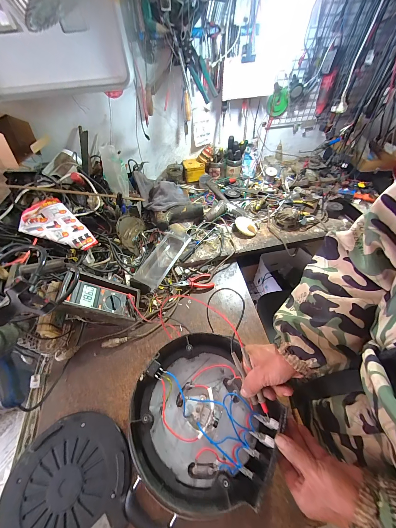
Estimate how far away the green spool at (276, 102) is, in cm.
92.8
